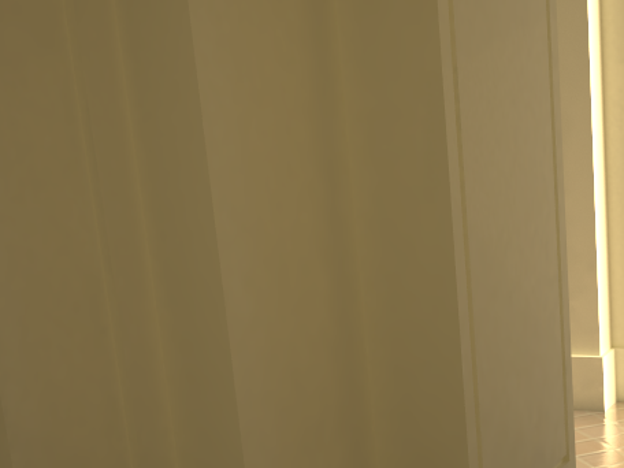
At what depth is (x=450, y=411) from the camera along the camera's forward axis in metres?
5.04

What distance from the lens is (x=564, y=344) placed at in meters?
6.11

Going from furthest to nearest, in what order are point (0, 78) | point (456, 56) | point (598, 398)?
point (598, 398), point (456, 56), point (0, 78)

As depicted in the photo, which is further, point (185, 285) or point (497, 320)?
point (497, 320)

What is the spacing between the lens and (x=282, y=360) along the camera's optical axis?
15.2ft

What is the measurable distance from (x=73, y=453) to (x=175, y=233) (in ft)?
2.79

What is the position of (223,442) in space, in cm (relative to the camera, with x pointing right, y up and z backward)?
(-33, -77, -442)

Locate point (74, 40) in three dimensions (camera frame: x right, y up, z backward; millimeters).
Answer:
(-766, 618, -4215)

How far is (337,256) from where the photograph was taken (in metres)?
5.02

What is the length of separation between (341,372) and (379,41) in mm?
1347

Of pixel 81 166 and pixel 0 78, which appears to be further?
pixel 81 166

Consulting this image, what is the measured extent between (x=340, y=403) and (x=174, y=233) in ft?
3.61

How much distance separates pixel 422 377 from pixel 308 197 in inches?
36.1

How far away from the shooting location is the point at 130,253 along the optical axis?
438 centimetres

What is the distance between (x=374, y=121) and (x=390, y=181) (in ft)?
0.82

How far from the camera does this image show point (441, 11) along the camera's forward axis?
15.9 ft

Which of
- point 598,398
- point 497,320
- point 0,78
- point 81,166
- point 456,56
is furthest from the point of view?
point 598,398

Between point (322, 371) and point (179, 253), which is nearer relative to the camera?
point (179, 253)

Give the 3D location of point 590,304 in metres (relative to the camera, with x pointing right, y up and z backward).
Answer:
(2.10, -0.51, -8.93)

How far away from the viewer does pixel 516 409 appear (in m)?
5.52

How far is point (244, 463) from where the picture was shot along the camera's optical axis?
4391 mm

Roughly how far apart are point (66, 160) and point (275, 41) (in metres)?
0.96

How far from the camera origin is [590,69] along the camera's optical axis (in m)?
8.72
